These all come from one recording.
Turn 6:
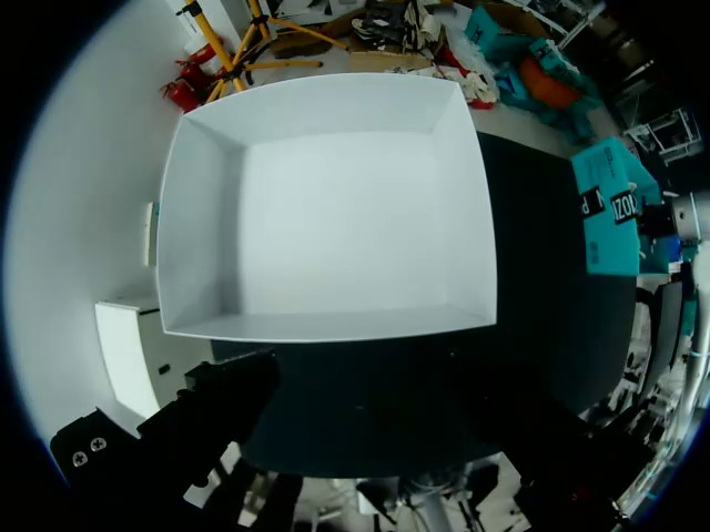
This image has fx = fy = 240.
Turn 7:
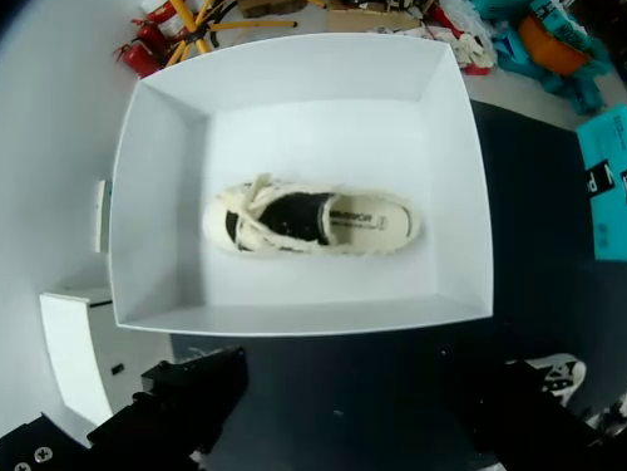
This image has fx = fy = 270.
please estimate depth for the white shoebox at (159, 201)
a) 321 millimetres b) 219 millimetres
a) 321 millimetres
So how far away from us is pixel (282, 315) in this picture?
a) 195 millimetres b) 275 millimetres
b) 275 millimetres
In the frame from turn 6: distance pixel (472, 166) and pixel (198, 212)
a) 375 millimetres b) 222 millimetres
a) 375 millimetres
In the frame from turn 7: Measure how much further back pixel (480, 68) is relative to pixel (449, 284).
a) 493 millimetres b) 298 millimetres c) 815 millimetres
c) 815 millimetres
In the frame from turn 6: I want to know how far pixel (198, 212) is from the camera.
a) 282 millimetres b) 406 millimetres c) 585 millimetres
a) 282 millimetres
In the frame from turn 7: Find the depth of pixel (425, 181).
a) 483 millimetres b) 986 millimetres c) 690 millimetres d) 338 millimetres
d) 338 millimetres
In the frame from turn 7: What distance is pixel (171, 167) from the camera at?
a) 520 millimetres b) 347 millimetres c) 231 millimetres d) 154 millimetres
b) 347 millimetres
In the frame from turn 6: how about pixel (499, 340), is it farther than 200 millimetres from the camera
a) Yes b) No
a) Yes
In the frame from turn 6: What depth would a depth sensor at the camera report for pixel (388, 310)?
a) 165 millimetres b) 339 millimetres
b) 339 millimetres
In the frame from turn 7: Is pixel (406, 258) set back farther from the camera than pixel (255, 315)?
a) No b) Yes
b) Yes
